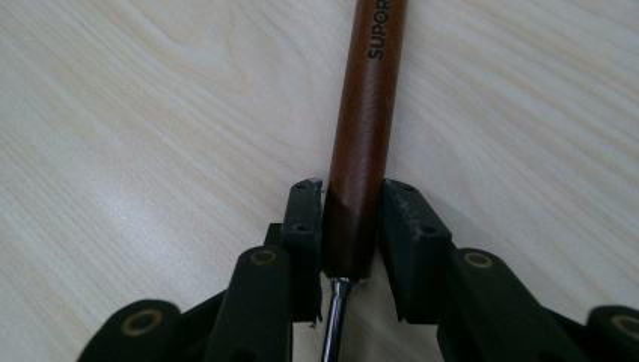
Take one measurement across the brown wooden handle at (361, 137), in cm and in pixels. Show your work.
Physical span ≈ 1.4 cm
Edge pixels: (336, 134), (388, 141)
Span in pixels = √((388 - 336)² + (141 - 134)²) = 52 px
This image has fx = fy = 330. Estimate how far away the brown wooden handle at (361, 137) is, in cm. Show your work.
Distance = focal length × physical span / span in pixels = 330 × 1.4 / 52 = 8.9 cm
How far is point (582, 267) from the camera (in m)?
0.11
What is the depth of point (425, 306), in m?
0.07
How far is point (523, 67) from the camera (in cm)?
11.9
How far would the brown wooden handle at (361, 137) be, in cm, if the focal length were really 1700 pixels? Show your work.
Distance = focal length × physical span / span in pixels = 1700 × 1.4 / 52 = 45.8 cm
